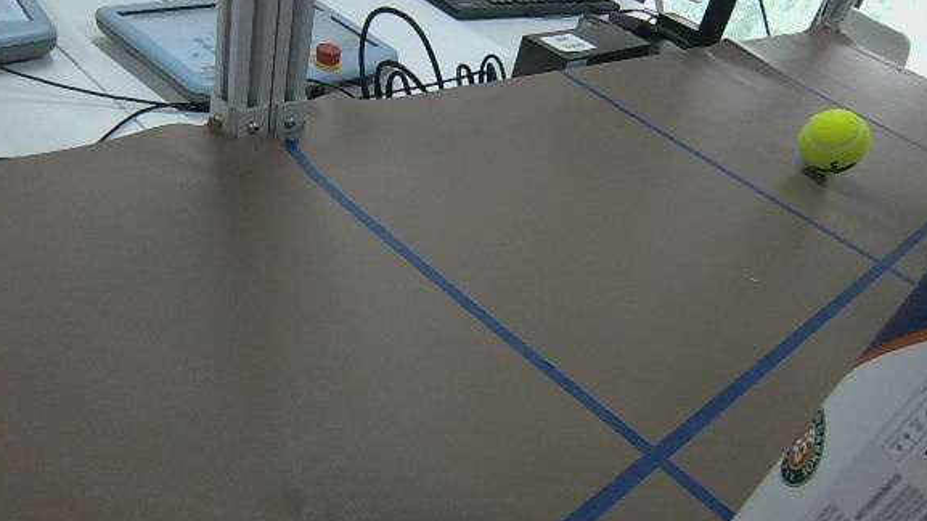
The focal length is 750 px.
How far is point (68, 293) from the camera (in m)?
0.40
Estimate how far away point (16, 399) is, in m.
0.34
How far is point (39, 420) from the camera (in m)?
0.33
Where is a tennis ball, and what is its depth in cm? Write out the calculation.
Location: (836, 134)
Endpoints: (835, 110), (835, 172)
Size in pixels = 172 - 110 = 62 px
Real size ≈ 6.5 cm
Distance = focal length * real size / size in pixels = 750 * 6.5 / 62 = 78.6 cm
